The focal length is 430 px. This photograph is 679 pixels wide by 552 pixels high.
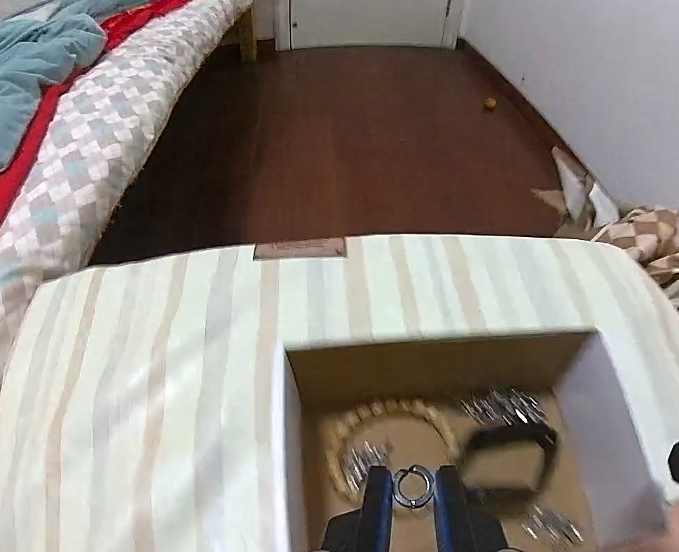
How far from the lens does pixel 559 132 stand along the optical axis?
4.123 feet

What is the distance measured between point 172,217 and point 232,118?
550 millimetres

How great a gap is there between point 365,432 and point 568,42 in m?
1.409

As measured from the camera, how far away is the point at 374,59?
72.97 inches

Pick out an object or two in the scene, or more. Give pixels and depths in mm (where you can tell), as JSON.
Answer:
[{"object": "open white box", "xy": [290, 453]}, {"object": "small dark ring", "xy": [411, 486]}, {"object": "tan bead bracelet", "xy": [385, 413]}, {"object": "striped cloth", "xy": [141, 381], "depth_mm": 264}, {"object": "black watch band", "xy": [510, 451]}]

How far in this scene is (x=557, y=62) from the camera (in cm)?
118.5

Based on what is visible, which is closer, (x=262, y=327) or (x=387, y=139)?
(x=262, y=327)

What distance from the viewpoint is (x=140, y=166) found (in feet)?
1.831

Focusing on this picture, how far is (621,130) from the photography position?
3.045ft

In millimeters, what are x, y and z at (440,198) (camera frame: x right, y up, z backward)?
(262, 212, -1106)

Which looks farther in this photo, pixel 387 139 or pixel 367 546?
pixel 387 139

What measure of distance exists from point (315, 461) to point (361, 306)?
0.116 meters

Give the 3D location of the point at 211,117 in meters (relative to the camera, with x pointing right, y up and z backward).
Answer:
(-0.484, 0.599, -1.467)

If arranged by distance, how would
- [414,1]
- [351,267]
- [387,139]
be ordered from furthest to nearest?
[414,1] > [387,139] > [351,267]

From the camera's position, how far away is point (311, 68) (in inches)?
69.52

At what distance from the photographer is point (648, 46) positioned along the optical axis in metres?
0.743

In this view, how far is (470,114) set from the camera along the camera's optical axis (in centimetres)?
146.6

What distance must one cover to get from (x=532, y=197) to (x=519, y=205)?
0.075m
